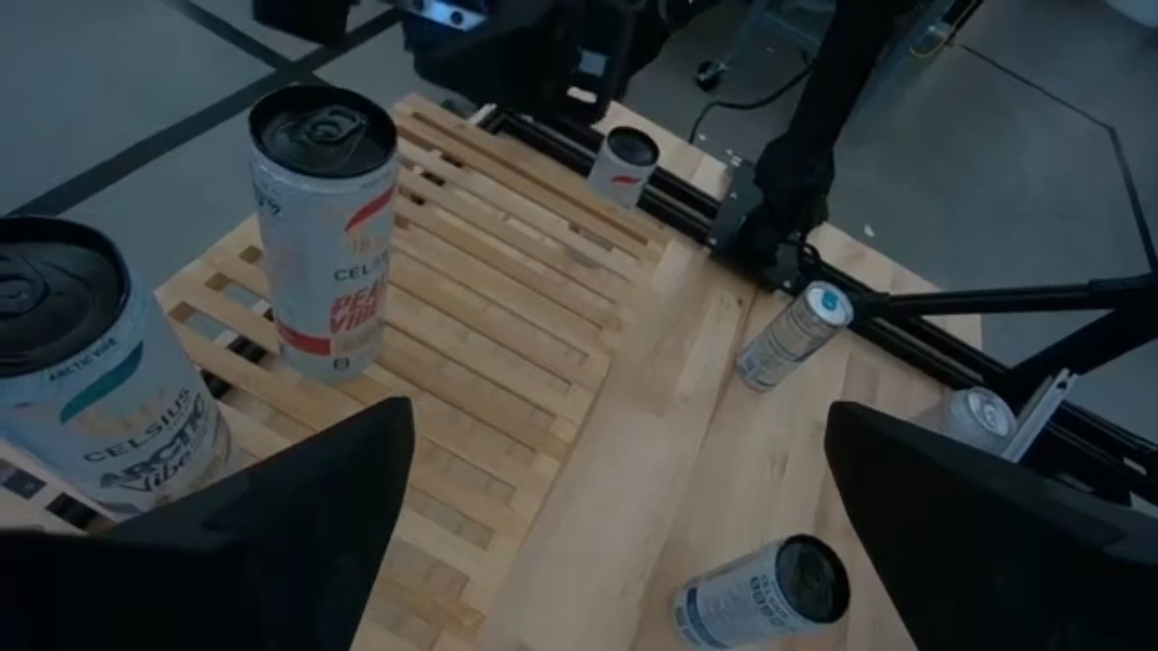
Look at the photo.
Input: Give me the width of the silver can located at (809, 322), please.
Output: roughly 48 mm
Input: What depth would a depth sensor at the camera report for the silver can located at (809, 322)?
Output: roughly 567 mm
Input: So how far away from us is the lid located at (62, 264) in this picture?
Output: roughly 169 mm
